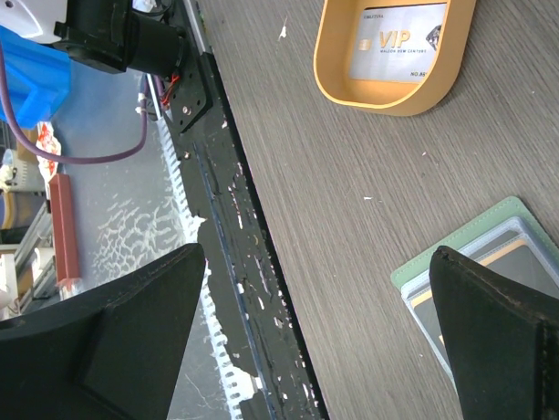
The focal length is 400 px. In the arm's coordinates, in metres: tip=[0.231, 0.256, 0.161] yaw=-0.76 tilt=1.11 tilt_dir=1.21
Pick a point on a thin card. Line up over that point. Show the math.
Thin card: at (398, 36)
Going straight down, the gripper lands at: (455, 248)
Gap right in the picture ≈ -0.031 m
Gap up in the picture ≈ 0.156 m
Picture right, in the arm's axes = (cos(yaw), sin(yaw)) = (cos(-0.76), sin(-0.76)) = (0.725, -0.689)
Picture up, in the arm's axes = (-sin(yaw), cos(yaw)) = (0.689, 0.725)
Move = gap right × picture right + gap up × picture up = -0.031 × (0.725, -0.689) + 0.156 × (0.689, 0.725) = (0.085, 0.134) m
Goal = tip + move = (0.231, 0.256) + (0.085, 0.134) = (0.316, 0.390) m
Length of the move = √(0.085² + 0.134²) = 0.159 m
Lined up before moving (within 0.02 m)? 0.159 ≥ 0.02, so no
